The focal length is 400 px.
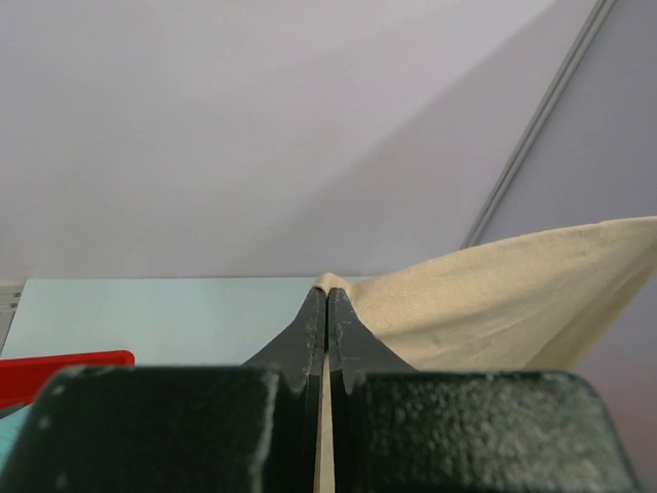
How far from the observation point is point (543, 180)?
1.02 m

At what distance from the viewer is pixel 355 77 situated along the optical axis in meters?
0.79

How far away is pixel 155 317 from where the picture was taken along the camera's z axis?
2.701ft

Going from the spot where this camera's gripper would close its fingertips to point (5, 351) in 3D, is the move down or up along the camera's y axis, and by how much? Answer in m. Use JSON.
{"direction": "down", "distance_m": 0.156}

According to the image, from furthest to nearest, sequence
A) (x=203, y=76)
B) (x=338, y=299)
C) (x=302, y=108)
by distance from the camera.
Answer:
1. (x=302, y=108)
2. (x=203, y=76)
3. (x=338, y=299)

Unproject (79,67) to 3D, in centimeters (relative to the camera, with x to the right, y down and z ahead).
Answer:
(-40.0, -28.9, 62.8)

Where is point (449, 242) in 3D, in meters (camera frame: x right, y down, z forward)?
(0.355, -0.021, 1.215)

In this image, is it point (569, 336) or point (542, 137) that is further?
point (542, 137)

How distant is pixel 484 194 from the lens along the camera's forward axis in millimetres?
1137

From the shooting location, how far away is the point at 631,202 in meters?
0.84

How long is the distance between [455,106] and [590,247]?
0.82 m

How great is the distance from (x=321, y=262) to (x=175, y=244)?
1.232ft

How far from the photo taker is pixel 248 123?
779 mm

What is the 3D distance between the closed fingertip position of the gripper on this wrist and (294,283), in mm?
900

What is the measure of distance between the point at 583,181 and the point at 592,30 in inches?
13.17

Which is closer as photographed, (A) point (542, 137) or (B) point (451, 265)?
(B) point (451, 265)

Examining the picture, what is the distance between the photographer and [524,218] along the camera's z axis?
1.08 metres

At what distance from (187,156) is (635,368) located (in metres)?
1.01

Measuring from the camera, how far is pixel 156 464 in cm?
3.0

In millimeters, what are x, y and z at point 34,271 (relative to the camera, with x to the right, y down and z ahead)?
(-612, 45, 816)

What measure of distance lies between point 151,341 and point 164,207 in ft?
0.88

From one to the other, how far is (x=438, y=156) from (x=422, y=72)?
0.23 meters

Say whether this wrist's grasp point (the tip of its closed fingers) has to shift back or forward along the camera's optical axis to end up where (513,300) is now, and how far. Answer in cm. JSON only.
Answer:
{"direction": "forward", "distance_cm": 3.4}

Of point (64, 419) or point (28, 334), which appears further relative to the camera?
point (28, 334)

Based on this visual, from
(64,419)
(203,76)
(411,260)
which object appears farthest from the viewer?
(411,260)

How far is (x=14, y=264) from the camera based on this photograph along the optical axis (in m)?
0.79

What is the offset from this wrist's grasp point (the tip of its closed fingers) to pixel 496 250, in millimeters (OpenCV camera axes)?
(78, -18, 35)
